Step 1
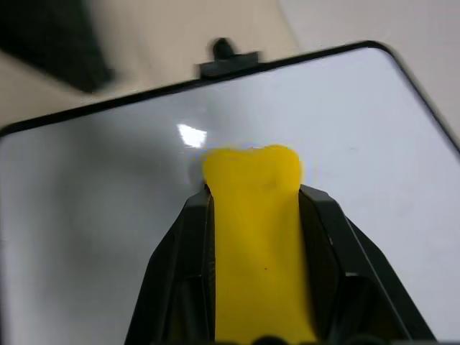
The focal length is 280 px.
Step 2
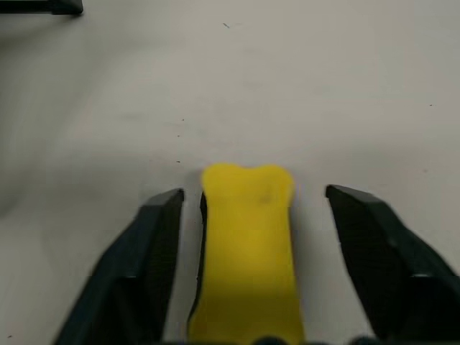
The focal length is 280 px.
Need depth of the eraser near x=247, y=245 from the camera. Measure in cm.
10
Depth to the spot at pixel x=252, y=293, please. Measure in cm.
9
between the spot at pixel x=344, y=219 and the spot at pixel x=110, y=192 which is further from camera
spot at pixel x=110, y=192
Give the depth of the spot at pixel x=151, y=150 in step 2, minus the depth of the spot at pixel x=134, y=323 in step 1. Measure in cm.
8
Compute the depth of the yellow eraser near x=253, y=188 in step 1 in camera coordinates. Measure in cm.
10
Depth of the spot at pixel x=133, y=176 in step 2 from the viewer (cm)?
13
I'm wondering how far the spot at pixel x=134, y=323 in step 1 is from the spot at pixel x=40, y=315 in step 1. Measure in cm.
5
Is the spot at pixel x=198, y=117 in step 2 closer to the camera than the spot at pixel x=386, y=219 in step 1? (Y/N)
N
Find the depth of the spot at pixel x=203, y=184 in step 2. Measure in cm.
11
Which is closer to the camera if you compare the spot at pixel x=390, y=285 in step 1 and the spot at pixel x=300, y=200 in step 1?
spot at pixel x=390, y=285 in step 1
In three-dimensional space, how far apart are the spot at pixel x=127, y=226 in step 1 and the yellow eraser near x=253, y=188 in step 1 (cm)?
5
